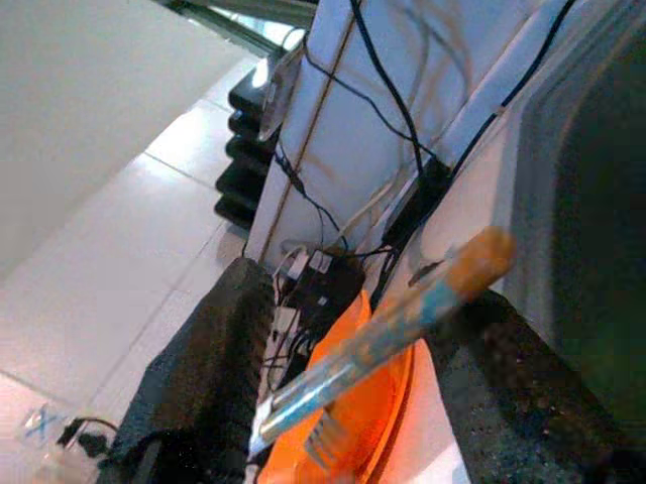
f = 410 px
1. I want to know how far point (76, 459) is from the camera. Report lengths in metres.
Approximately 0.651 m
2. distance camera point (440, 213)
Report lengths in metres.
Approximately 0.491 m
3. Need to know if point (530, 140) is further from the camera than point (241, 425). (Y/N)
Y
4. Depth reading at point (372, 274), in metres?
Approximately 0.650 m
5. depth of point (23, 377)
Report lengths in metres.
Approximately 0.698 m
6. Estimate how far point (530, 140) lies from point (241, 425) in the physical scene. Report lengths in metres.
Approximately 0.348 m
